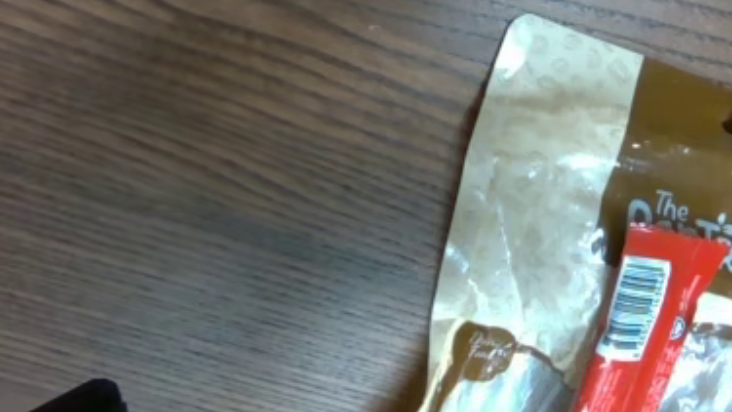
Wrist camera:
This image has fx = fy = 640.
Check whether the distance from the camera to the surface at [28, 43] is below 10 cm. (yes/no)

No

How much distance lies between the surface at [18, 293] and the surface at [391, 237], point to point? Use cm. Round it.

Roughly 13 cm

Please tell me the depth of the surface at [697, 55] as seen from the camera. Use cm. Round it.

Roughly 19 cm

